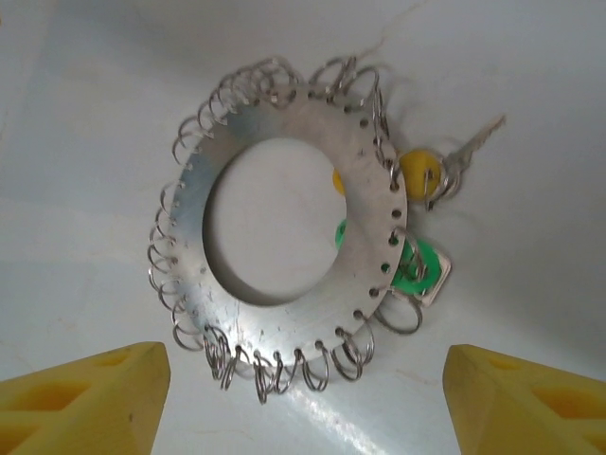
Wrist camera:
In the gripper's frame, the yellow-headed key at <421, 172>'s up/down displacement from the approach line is two centimetres up.
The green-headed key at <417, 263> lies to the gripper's right.
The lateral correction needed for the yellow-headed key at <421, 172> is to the right.
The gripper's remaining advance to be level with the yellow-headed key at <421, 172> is eight centimetres.
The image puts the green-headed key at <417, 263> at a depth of fifteen centimetres.
